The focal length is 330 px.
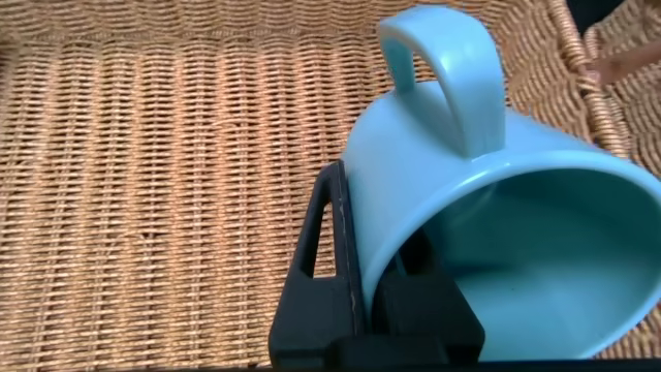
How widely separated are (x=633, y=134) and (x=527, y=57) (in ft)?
0.351

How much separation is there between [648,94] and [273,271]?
29.5 cm

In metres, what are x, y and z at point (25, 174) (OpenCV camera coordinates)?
(-0.192, -0.007, 0.213)

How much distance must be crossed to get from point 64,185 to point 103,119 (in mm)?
51

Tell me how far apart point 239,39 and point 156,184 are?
12.7 centimetres

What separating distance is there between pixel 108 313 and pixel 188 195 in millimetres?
81

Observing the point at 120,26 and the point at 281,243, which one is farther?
the point at 120,26

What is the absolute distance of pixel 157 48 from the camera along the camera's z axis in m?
0.250

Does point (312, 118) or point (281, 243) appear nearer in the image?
point (281, 243)

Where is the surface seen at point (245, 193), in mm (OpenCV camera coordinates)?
(-52, 6, 223)

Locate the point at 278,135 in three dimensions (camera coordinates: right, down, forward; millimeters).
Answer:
(-33, -35, 240)

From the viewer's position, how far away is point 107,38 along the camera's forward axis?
0.243 meters

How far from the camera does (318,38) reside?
0.868 feet

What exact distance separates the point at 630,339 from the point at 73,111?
1.207ft

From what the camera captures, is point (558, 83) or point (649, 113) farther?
point (649, 113)

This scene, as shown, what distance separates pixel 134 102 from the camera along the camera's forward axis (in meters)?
0.236

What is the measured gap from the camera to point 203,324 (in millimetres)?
195

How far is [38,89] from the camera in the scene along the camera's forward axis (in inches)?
9.08

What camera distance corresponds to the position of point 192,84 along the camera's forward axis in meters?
0.246

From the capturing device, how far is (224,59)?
255mm

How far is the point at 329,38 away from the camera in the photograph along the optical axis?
268 mm
